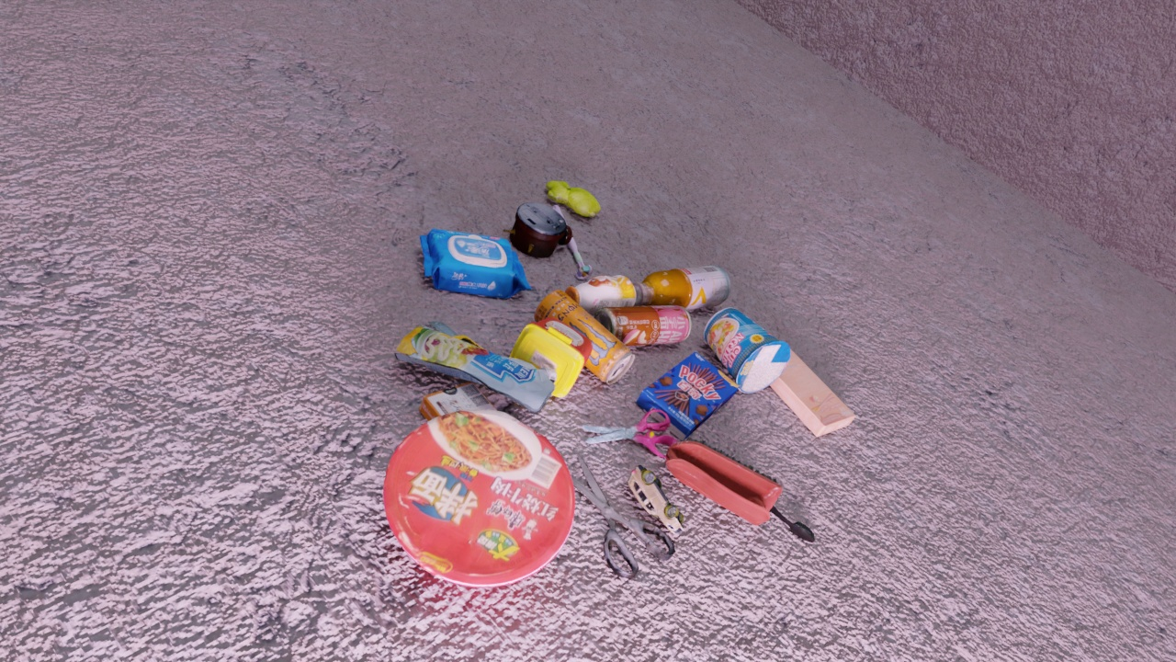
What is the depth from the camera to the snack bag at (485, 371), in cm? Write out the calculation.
Opposite edges: (405, 335), (552, 393)
Actual size parallel to the image plane ≈ 19.2 cm
Size in pixels = √((552 - 405)² + (393 - 335)²) = 158 px
Focal length ≈ 840 px
Distance from the camera = focal length · actual size / size in pixels = 840 · 19.2 / 158 = 102.1 cm
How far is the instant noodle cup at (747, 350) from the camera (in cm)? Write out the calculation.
Opposite edges: (705, 326), (779, 376)
Actual size parallel to the image plane ≈ 13.5 cm
Size in pixels = √((779 - 705)² + (376 - 326)²) = 89 px
Distance from the camera = focal length · actual size / size in pixels = 840 · 13.5 / 89 = 127.4 cm
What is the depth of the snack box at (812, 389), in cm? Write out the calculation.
Opposite edges: (787, 362), (849, 425)
Actual size parallel to the image plane ≈ 13.5 cm
Size in pixels = √((849 - 787)² + (425 - 362)²) = 88 px
Distance from the camera = focal length · actual size / size in pixels = 840 · 13.5 / 88 = 128.9 cm
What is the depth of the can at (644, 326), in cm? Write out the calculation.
Opposite edges: (599, 321), (689, 316)
Actual size parallel to the image plane ≈ 13.3 cm
Size in pixels = √((689 - 599)² + (321 - 316)²) = 90 px
Distance from the camera = focal length · actual size / size in pixels = 840 · 13.3 / 90 = 124.1 cm
